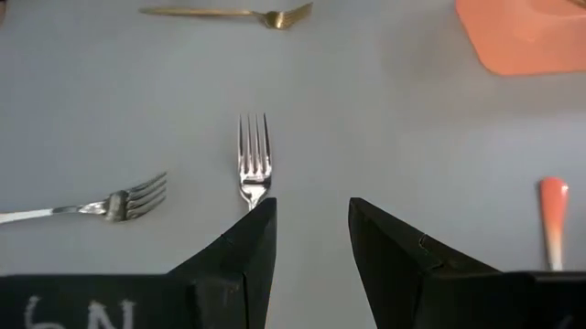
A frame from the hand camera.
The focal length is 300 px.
### Left or right of the gripper: the fork at [255, 159]?
(A) right
(B) left
B

### Left or right of the gripper: the orange bin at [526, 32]?
(A) right
(B) left
A

### What's the camera depth reading for the fork at [255, 159]?
(A) 44.7 cm
(B) 22.7 cm
B

### In gripper-forward terms, how far away is the orange bin from the tips?
(A) 8.0 cm
(B) 15.4 cm
B

